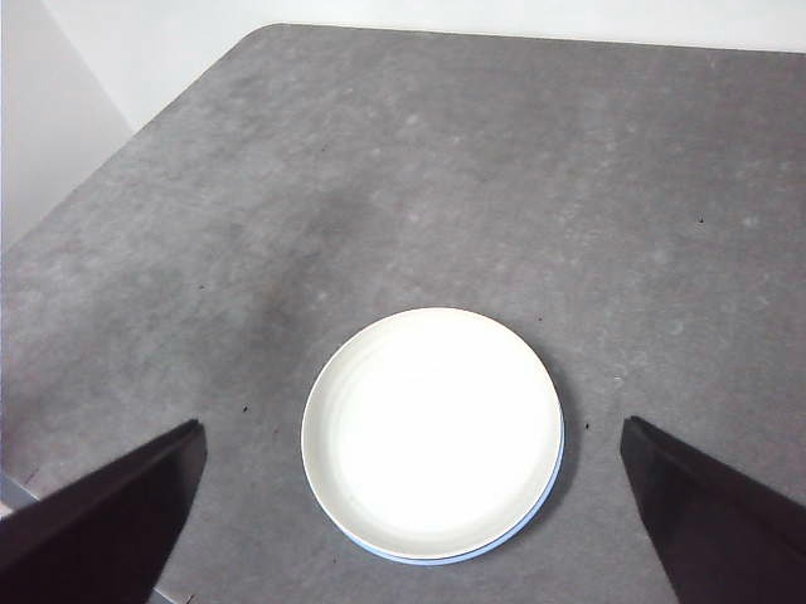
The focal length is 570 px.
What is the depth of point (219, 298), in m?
0.609
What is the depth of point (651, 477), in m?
0.108
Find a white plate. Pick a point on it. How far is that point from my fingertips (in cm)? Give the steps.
Where the fingertips would meet: pixel (417, 436), depth ~ 12.3 cm
White plate: pixel (432, 422), depth ~ 46.3 cm
Forward = object depth - fingertip depth = 46.3 - 12.3 = 34.0 cm
Right of the fingertips ~ 1.5 cm
Down from the fingertips ~ 7.0 cm
Total distance = sqrt(forward**2 + right**2 + down**2) = sqrt(34.0**2 + 1.5**2 + 7.0**2) = 34.7 cm
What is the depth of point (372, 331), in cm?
50.8
